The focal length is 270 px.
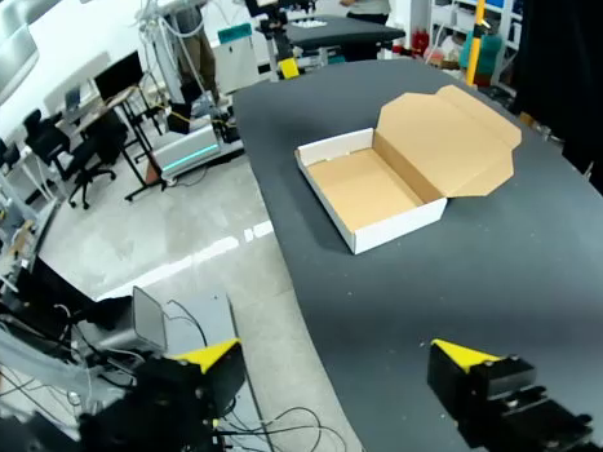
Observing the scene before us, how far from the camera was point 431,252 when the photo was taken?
32.4 cm

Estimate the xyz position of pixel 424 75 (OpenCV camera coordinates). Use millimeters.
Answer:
(381, -499, 716)

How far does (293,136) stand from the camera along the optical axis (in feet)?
1.76

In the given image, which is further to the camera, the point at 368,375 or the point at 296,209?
the point at 296,209

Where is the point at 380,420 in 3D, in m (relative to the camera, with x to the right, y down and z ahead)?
(0.074, 0.195, 0.212)

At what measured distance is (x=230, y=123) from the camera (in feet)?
6.26

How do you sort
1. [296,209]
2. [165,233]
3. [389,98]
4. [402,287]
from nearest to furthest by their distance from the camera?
[402,287] < [296,209] < [389,98] < [165,233]

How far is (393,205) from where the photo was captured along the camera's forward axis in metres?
0.38

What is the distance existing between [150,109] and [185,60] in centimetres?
76.3

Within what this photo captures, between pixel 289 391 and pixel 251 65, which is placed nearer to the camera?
pixel 289 391

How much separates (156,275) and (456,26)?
3821mm

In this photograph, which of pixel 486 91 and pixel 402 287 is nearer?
pixel 402 287

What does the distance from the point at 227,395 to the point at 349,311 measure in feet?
0.75

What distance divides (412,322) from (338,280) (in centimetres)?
10.2

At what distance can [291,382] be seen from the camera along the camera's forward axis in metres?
0.89

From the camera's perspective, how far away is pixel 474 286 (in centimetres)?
28.2

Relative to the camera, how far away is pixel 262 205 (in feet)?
4.95

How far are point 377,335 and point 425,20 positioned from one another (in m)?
4.00

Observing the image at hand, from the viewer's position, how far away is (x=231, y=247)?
1355 mm

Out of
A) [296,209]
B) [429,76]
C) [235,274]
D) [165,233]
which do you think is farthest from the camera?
[165,233]

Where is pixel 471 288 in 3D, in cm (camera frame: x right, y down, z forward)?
(21.0, 7.7, 28.1)

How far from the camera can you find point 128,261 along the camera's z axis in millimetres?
1424

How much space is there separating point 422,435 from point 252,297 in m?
1.03
